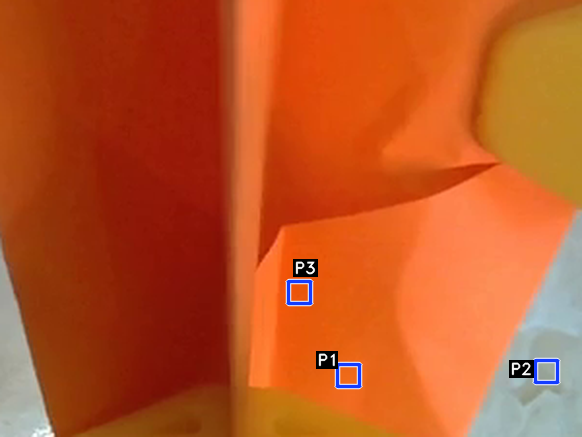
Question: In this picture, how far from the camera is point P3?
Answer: approx. 93mm

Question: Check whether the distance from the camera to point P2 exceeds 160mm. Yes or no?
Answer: yes

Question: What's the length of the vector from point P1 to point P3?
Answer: approx. 13mm

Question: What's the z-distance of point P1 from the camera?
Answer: approx. 98mm

